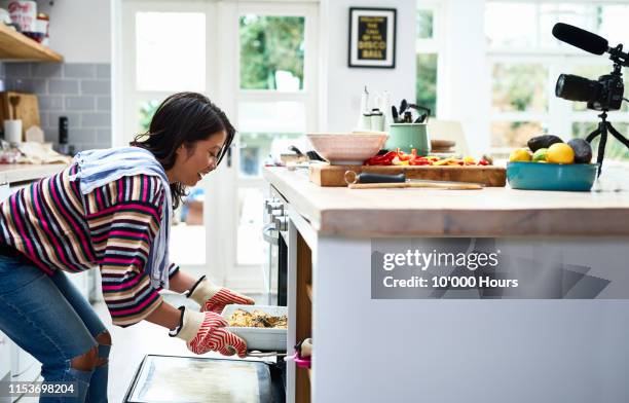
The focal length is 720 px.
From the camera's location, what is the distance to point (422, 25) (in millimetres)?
6000

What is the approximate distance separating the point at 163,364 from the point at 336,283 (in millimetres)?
1414

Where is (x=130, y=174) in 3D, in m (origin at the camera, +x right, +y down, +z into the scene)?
(-0.40, -0.06, 1.55)

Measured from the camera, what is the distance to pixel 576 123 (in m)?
6.29

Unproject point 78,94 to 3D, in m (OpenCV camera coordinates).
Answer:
(-1.60, -0.73, 4.89)

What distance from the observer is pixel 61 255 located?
1661 mm

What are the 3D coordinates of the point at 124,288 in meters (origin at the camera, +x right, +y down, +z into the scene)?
(-0.40, 0.18, 1.50)

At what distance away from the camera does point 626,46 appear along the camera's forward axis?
20.8ft

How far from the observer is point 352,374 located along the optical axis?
112 cm

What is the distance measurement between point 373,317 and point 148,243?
618 millimetres

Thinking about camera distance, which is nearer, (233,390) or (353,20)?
(233,390)

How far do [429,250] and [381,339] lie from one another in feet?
0.53

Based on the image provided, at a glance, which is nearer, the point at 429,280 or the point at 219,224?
the point at 429,280

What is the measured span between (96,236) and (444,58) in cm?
481

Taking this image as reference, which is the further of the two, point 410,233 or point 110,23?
point 110,23

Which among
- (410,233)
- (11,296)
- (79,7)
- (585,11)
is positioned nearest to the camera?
(410,233)

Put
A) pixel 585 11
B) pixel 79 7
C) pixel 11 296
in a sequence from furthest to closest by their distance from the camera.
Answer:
pixel 585 11 → pixel 79 7 → pixel 11 296

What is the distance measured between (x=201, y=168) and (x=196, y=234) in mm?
3567

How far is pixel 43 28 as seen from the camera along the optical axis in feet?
15.1

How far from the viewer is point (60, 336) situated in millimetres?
1666

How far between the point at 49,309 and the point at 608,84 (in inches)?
61.6

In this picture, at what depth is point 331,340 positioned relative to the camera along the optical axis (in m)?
1.11

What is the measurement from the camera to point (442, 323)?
1140 mm
